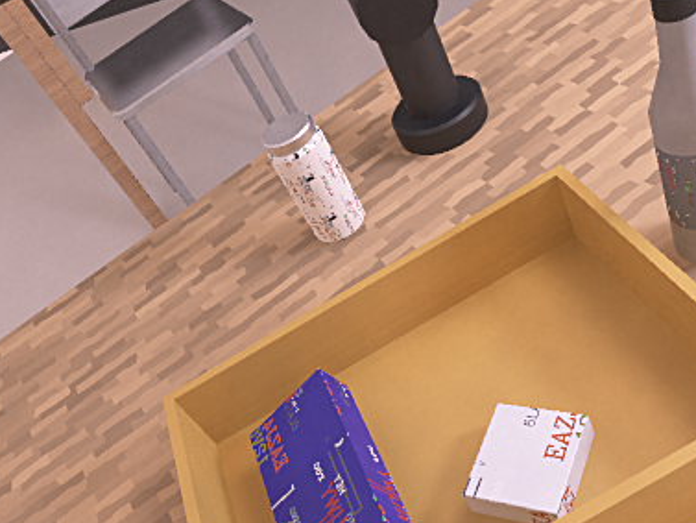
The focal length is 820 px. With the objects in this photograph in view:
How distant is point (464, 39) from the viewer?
3.550 feet

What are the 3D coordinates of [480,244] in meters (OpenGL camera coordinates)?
(0.116, 0.014, -0.715)

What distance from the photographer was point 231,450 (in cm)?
73.2

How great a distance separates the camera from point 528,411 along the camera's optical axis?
0.598m

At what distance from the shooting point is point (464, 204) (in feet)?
2.773

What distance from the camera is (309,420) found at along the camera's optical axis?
644 mm

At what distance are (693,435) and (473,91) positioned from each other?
487 millimetres

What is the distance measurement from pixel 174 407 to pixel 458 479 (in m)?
0.250

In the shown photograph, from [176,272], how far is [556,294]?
47.6cm

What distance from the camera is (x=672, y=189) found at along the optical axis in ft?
2.049

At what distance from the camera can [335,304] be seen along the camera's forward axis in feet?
2.302

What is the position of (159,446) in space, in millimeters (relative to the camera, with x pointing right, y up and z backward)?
(-182, -178, -780)

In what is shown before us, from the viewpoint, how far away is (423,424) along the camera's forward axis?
662 mm

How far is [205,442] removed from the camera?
71.8cm

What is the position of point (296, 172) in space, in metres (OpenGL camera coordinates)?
(-0.052, 0.088, -0.824)
